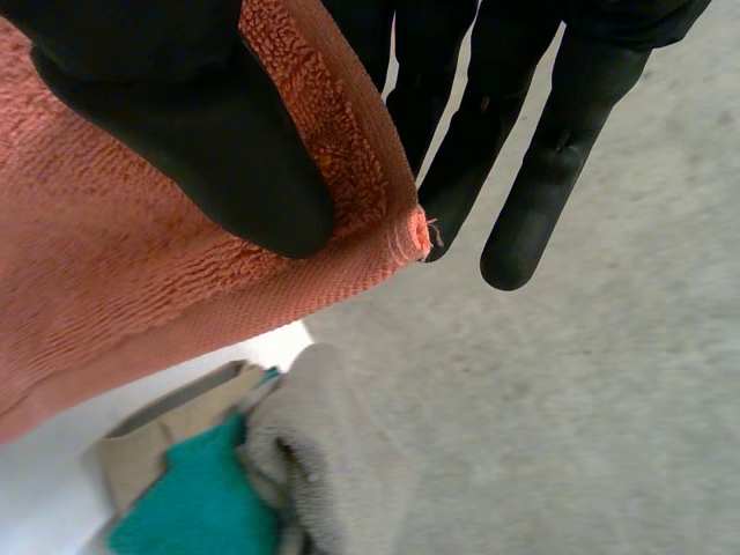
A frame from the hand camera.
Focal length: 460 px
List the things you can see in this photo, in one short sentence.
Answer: Black gripper fingers hold an orange-pink towel, with teal, grey and beige items and a pale speckled surface behind.
Find the distance between the teal cloth at column 191, row 498 and the camera. Use inches.
Answer: Estimated at 11.4 inches.
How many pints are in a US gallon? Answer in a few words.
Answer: Eight pints
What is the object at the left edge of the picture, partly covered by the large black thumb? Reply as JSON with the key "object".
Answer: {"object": "towel"}
camera distance: the spot at pixel column 125, row 454 less than the spot at pixel column 359, row 306?
Answer: Yes.
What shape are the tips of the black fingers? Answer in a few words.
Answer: Rounded
